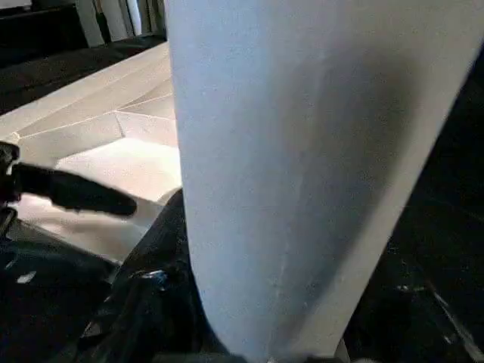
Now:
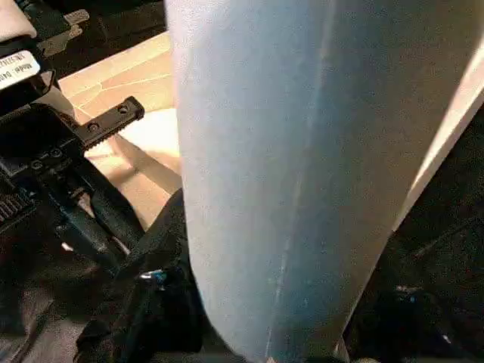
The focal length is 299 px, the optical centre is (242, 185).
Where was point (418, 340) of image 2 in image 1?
on the gripper
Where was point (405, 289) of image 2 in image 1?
on the gripper
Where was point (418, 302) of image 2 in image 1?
on the gripper
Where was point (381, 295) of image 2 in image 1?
on the gripper
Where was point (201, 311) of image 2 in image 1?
on the gripper
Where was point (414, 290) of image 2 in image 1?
on the gripper
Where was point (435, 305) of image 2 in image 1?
on the gripper
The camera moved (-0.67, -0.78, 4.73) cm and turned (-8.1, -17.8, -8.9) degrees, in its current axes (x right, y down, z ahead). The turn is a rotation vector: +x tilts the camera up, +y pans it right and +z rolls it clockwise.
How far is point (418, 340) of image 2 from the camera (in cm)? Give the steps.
In image 1: it moves with the camera, so can't triangulate
Estimated depth: about 6.4 cm
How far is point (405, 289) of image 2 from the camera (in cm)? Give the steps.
In image 1: it moves with the camera, so can't triangulate
Estimated depth: about 6.7 cm
